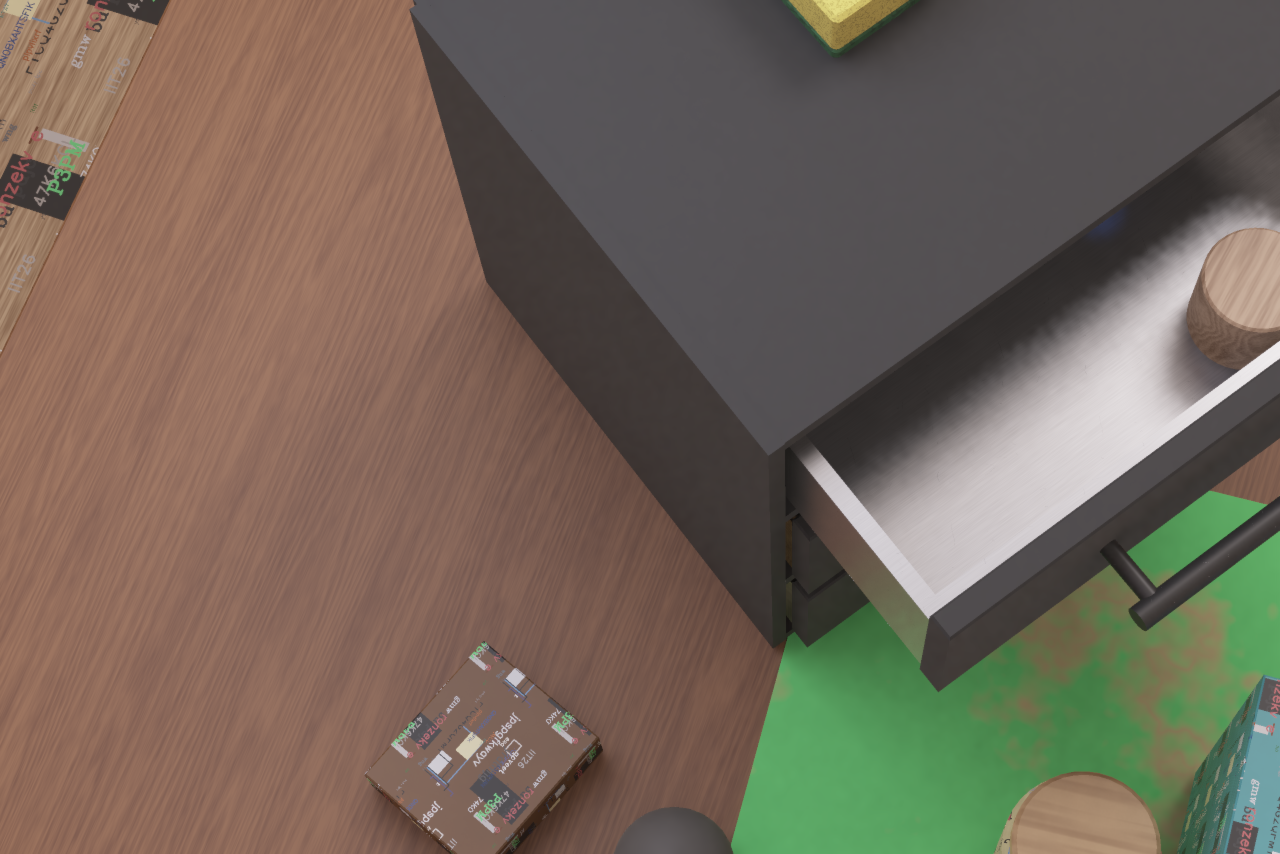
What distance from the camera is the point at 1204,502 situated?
1238mm

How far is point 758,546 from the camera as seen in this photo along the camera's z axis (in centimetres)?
109.4

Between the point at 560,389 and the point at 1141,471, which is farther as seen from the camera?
the point at 560,389

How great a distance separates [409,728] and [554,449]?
0.164m

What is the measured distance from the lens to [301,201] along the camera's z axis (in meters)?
1.323

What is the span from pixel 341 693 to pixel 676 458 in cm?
22.0

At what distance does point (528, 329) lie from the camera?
1.276 meters

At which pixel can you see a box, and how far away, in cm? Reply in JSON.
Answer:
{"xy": [484, 758], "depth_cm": 118.6}

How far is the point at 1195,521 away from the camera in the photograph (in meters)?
1.235

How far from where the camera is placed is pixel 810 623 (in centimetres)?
117.8

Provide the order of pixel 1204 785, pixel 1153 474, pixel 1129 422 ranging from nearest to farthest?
pixel 1153 474, pixel 1129 422, pixel 1204 785

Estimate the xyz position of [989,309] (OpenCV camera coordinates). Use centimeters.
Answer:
(14.7, -5.0, 107.2)

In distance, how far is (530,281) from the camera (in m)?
1.184

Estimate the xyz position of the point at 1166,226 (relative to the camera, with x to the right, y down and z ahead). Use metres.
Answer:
(0.224, -0.085, 1.081)

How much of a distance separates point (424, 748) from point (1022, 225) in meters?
0.393

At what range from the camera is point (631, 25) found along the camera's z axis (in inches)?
40.50

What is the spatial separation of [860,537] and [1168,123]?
0.205 m

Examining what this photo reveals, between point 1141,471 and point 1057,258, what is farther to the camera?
point 1057,258
